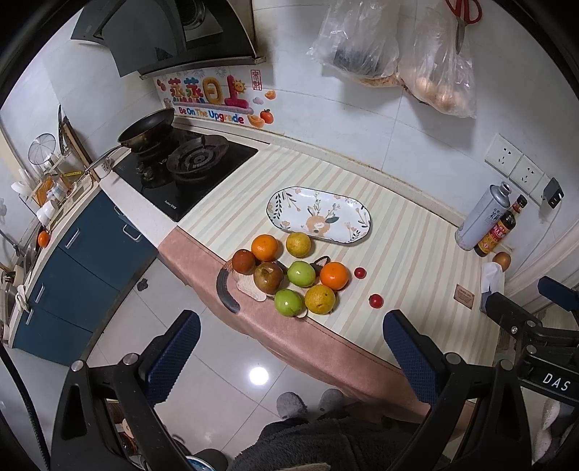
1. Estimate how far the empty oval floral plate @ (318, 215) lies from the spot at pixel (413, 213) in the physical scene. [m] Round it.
Best guess: 0.30m.
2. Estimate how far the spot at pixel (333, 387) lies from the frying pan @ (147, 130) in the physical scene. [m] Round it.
Best guess: 1.54m.
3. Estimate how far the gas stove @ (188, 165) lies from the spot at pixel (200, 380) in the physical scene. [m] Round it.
Best guess: 1.12m.
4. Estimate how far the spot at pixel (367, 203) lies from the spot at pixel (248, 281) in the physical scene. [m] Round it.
Best guess: 0.41m.
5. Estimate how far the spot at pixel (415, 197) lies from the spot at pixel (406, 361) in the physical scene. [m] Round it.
Best guess: 0.67m.
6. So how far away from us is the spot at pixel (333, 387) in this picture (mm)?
1009mm from the camera.
